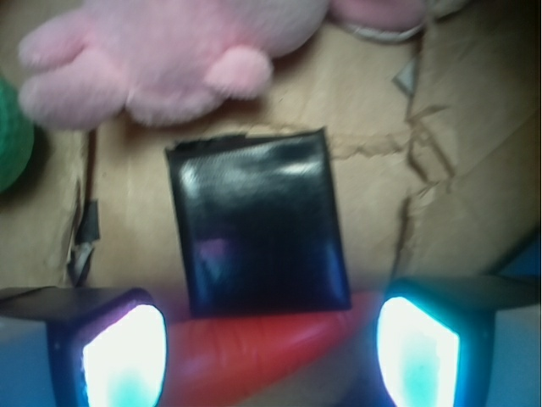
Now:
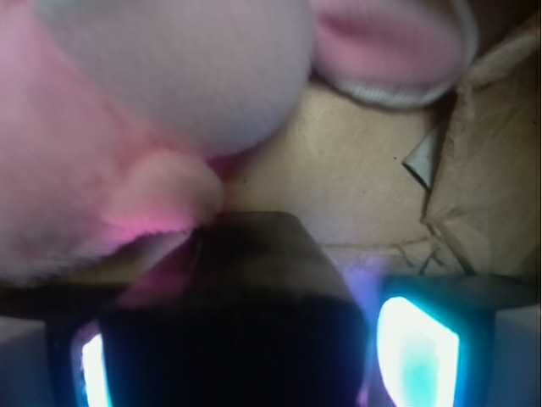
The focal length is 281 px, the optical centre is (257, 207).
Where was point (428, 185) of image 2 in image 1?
[411, 92]
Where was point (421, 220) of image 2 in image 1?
[405, 120]
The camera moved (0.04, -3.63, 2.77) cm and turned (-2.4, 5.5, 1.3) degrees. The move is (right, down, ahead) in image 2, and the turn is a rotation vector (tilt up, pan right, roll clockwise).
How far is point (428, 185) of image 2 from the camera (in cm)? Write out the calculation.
Match in image 1: (411, 92)
Lens distortion: too large to triangulate
Depth by eye ≈ 6.2 cm
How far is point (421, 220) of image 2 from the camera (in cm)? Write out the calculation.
Match in image 1: (405, 120)
Lens distortion: small
With the camera's turn undone = (405, 120) rotated by (2.4, -5.5, -1.3) degrees = (372, 108)
Disparity in y = 108 - 220 = -112 px
Pixels from centre = 108 - 207 = -99 px
Depth = (focal length · move down - pixels from centre · move ahead) / disparity = (281 · (-3.63) - (-99) · 2.77) / (-112) = (-1020.03 - (-274.23)) / (-112) = -745.8 / (-112) = 6.7 cm
